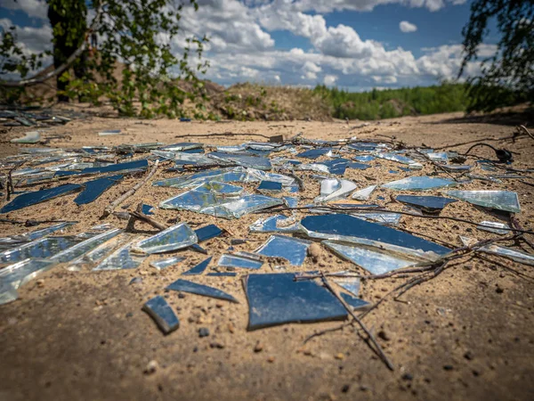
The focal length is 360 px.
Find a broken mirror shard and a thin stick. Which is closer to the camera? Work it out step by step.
Broken mirror shard: at (368, 235), depth ≈ 50.5 cm
Thin stick: at (360, 325), depth ≈ 36.3 cm
Depths: 36.3 < 50.5
Closer: thin stick
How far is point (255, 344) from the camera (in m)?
0.344
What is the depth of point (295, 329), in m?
0.360
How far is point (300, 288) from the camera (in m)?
0.406
